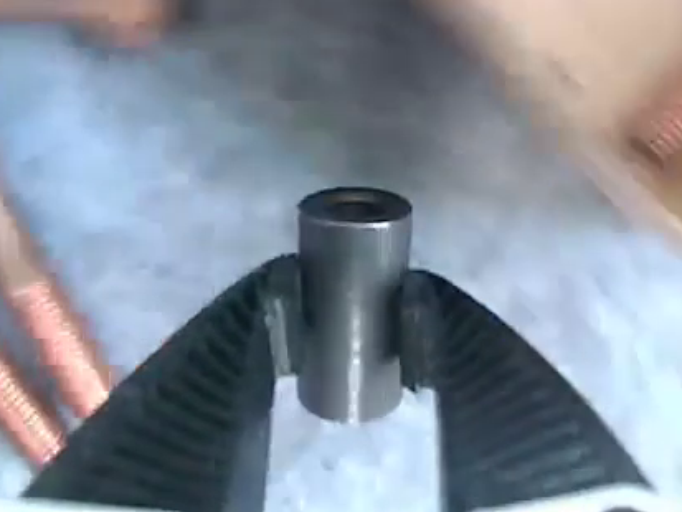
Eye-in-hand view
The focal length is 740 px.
<question>How far away from the viewer does the dark sleeve sit? Roughly is fine.</question>
<answer>Looks like 4 inches.</answer>
<question>Would the dark sleeve go between two walls 1.1 inches apart? Write 1 for yes and 0 for no.</question>
<answer>1</answer>
